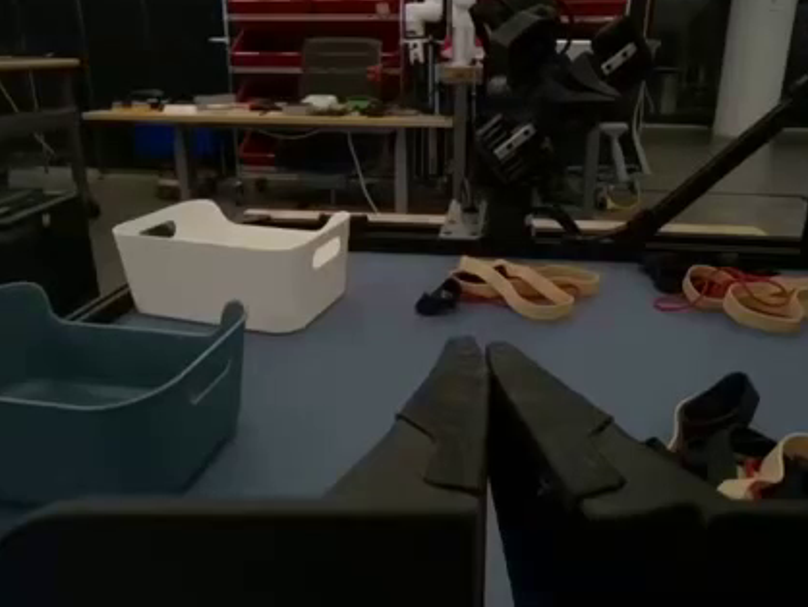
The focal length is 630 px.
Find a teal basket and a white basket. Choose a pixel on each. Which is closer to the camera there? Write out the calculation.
Teal basket: at (28, 406), depth ≈ 29.7 cm
White basket: at (207, 260), depth ≈ 53.8 cm
Depths: 29.7 < 53.8
Closer: teal basket
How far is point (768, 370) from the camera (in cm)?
47.6
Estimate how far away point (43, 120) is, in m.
3.130
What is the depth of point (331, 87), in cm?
293.6
